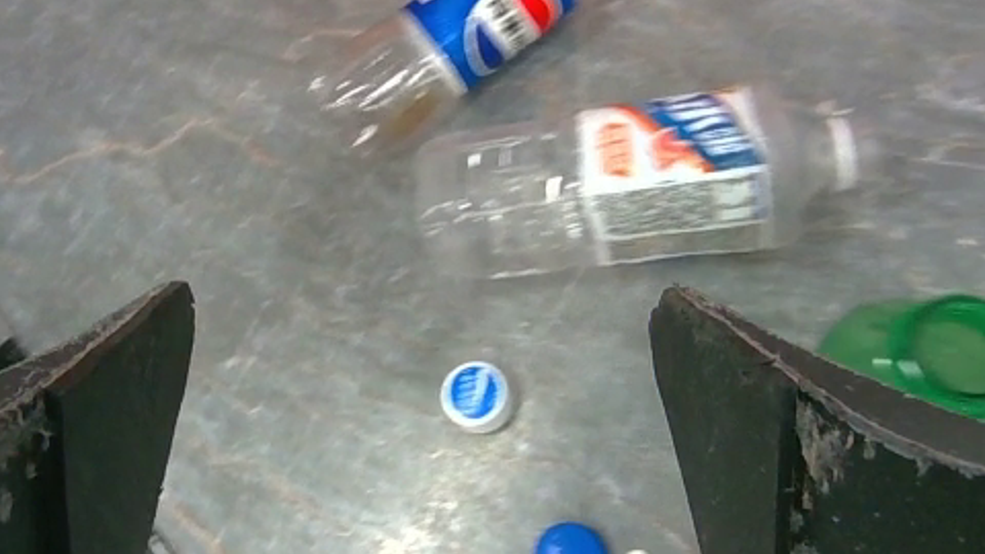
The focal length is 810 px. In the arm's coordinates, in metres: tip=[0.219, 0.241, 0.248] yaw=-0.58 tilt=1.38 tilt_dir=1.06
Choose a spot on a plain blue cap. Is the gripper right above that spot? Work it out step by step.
Plain blue cap: at (569, 552)
Where the gripper would land: (605, 487)
Gap right in the image ≈ -0.015 m
Gap up in the image ≈ -0.027 m
Image right, in the arm's axes = (cos(yaw), sin(yaw)) = (cos(-0.58), sin(-0.58)) = (0.836, -0.548)
Image up, in the arm's axes = (-sin(yaw), cos(yaw)) = (0.548, 0.836)
Move = gap right × image right + gap up × image up = -0.015 × (0.836, -0.548) + (-0.027) × (0.548, 0.836) = (-0.027, -0.014) m
Goal = tip + move = (0.219, 0.241) + (-0.027, -0.014) = (0.192, 0.227) m
Distance to move = √((-0.027)² + (-0.014)²) = 0.030 m
Lined up (within 0.02 m)? 0.030 ≥ 0.02, so no
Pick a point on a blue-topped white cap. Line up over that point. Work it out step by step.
Blue-topped white cap: at (473, 394)
Where the gripper would land: (605, 487)
Gap right in the image ≈ -0.052 m
Gap up in the image ≈ 0.041 m
Image right, in the arm's axes = (cos(yaw), sin(yaw)) = (cos(-0.58), sin(-0.58)) = (0.836, -0.548)
Image up, in the arm's axes = (-sin(yaw), cos(yaw)) = (0.548, 0.836)
Move = gap right × image right + gap up × image up = -0.052 × (0.836, -0.548) + 0.041 × (0.548, 0.836) = (-0.021, 0.063) m
Goal = tip + move = (0.219, 0.241) + (-0.021, 0.063) = (0.198, 0.304) m
Distance to move = √((-0.021)² + 0.063²) = 0.066 m
Lined up before the move (within 0.02 m)? 0.066 ≥ 0.02, so no
